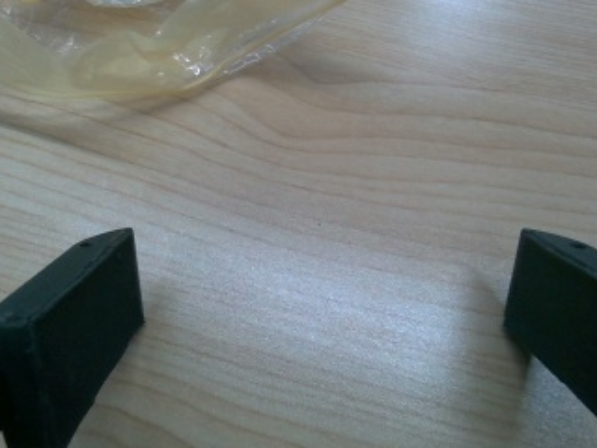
Range to the spot at column 575, row 167? Give it in inches. No need to be exact. Just the number.
Answer: 5
Report the depth value at the spot at column 347, row 109. Give it in inches. No need to be exact. Just the number.
Answer: 5
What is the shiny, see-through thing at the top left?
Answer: It looks like a clear, yellowish plastic bag.
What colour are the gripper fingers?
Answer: The gripper fingers are black.
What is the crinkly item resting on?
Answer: A wood-grain table surface.
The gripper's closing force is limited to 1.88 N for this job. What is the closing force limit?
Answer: 1.88 N
